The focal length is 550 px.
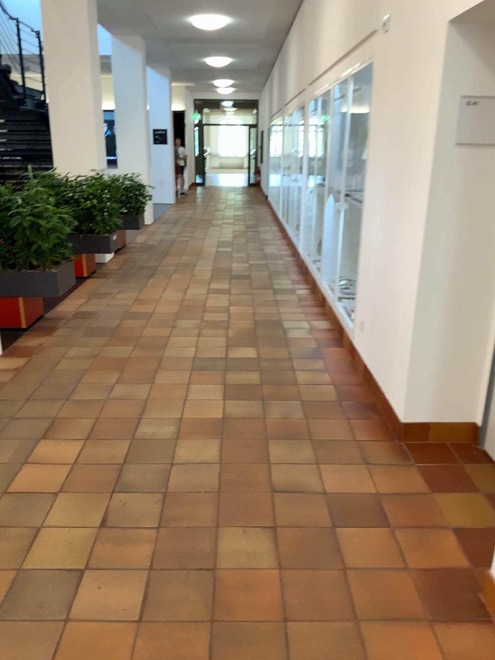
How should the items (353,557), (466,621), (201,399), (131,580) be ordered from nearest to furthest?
(466,621) < (131,580) < (353,557) < (201,399)

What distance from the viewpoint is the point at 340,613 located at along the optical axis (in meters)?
1.92

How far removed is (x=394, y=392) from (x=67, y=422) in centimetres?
190

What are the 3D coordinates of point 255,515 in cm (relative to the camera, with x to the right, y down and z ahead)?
(4, 86, 244)

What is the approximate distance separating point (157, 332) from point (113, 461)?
2.04 metres

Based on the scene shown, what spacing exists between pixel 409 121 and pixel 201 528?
2246 mm

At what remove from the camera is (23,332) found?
4711 mm

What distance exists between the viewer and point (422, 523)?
2396 millimetres

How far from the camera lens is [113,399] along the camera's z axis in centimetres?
350

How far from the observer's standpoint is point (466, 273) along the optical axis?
278 cm

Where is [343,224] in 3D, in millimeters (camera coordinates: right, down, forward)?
(855, -873, 4855)

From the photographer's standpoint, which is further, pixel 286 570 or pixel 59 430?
pixel 59 430

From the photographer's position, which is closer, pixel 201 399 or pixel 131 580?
pixel 131 580

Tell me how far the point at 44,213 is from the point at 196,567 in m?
3.55

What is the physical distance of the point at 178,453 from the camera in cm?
292

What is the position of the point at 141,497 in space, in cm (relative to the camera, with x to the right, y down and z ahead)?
(-49, 81, 255)

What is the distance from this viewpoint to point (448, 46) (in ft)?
8.37

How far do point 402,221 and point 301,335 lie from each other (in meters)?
1.96

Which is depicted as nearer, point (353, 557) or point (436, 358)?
point (353, 557)

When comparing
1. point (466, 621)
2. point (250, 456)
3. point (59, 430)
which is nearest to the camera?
point (466, 621)

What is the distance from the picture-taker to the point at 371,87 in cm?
359

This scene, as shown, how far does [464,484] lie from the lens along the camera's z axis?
266 cm

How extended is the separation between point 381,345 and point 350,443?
75cm
